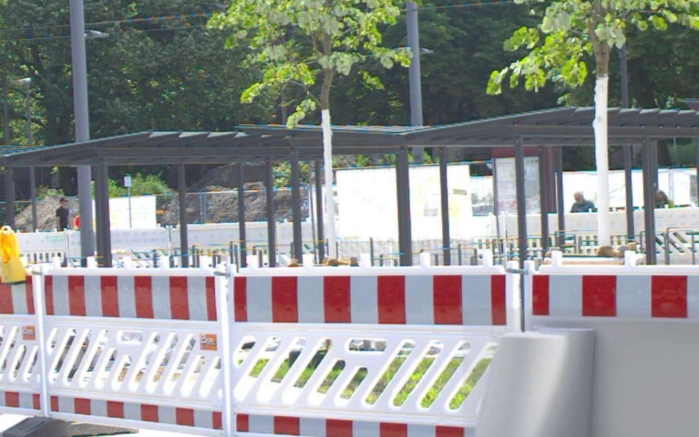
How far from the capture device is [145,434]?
14174 millimetres

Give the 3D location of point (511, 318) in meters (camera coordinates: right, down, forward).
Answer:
(0.80, 0.49, 11.29)

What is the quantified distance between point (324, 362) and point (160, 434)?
300 inches

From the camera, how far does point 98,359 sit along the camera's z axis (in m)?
20.9

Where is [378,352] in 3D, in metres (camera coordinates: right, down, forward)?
(0.29, 1.33, 22.71)

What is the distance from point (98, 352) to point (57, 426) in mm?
6684

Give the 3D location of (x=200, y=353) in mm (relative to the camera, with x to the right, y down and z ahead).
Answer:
(-1533, 1378, 23419)

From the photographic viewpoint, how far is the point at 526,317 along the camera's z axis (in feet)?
36.4

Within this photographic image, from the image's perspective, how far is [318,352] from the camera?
2273cm

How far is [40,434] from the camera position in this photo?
46.8ft

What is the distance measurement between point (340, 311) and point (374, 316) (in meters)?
0.23

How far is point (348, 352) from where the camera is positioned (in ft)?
74.8

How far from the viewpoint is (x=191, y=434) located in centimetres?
1416

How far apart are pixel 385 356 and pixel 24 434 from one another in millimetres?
8626

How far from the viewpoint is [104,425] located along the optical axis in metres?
14.2

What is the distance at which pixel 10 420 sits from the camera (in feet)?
50.9
